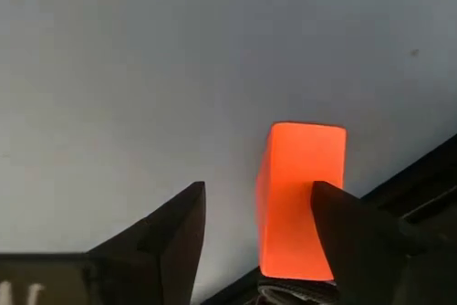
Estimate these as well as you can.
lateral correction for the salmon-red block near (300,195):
15 mm to the right
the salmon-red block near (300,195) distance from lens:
108 mm
